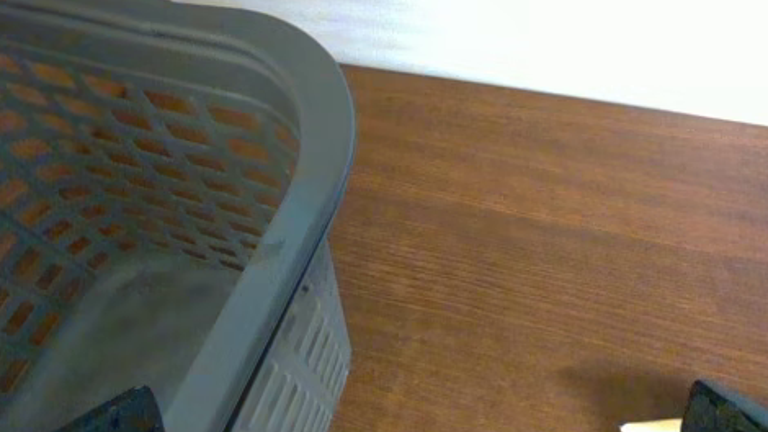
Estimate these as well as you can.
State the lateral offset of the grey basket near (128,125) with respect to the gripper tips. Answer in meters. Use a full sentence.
The left/right displacement of the grey basket near (128,125) relative to the tool tip is 0.166 m to the left.
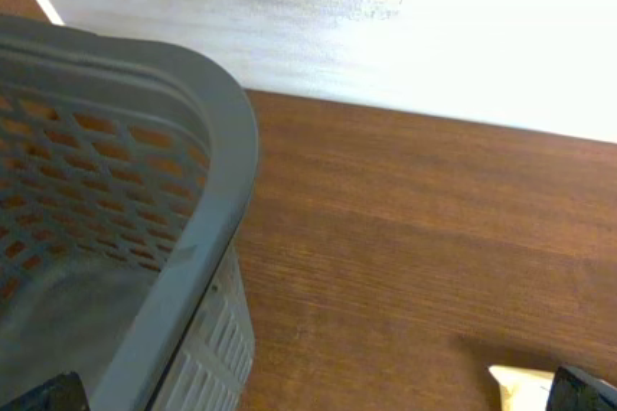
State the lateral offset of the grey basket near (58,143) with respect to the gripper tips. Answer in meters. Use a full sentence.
The left/right displacement of the grey basket near (58,143) relative to the tool tip is 0.160 m to the left.
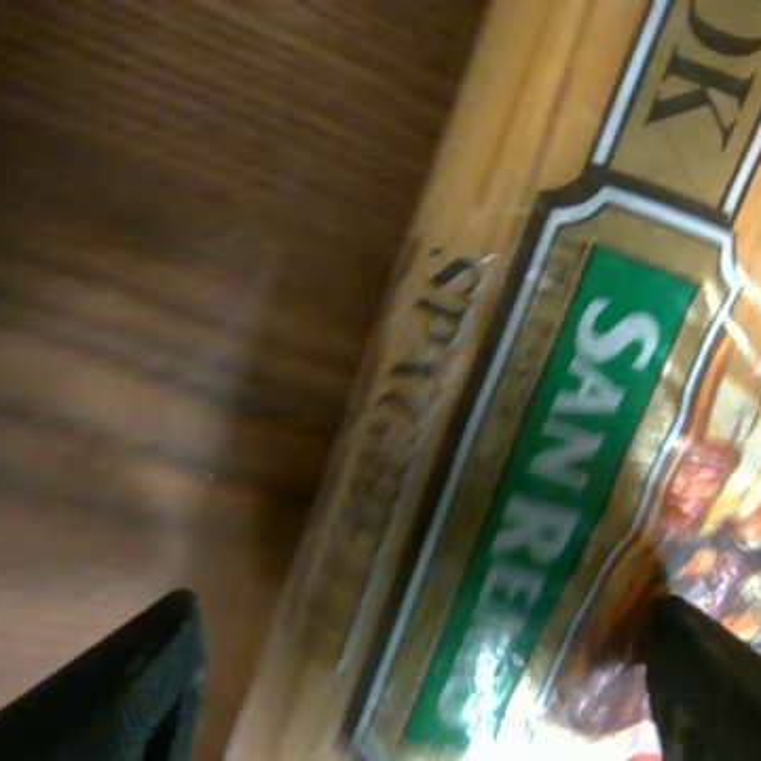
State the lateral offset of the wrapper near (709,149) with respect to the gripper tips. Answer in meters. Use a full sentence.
The left/right displacement of the wrapper near (709,149) relative to the tool tip is 0.033 m to the right.
